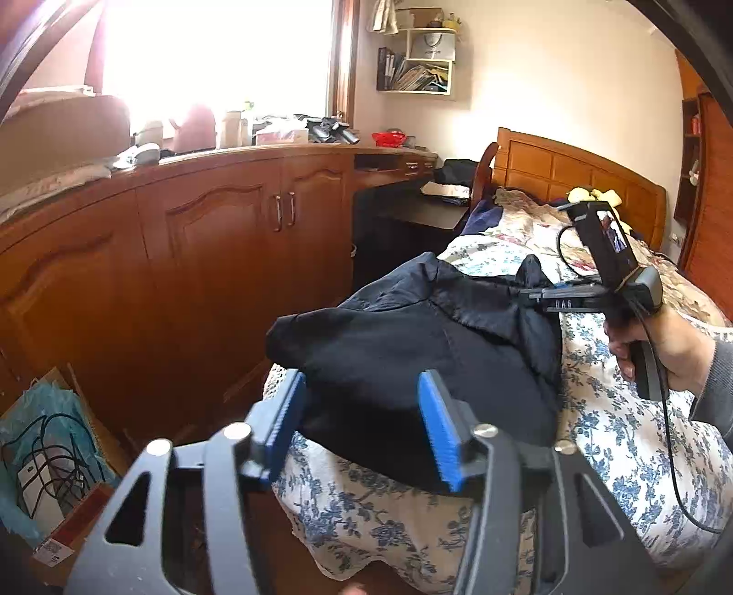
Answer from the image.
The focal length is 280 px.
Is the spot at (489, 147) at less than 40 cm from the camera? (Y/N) N.
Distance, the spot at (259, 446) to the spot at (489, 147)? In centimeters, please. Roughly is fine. Close to 137 cm.
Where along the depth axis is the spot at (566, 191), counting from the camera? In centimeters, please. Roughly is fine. Somewhere near 143 cm.
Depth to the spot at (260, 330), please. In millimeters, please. Approximately 742 mm.
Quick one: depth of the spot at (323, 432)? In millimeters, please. About 184 mm.
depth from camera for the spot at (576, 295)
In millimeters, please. I'd say 218 mm.
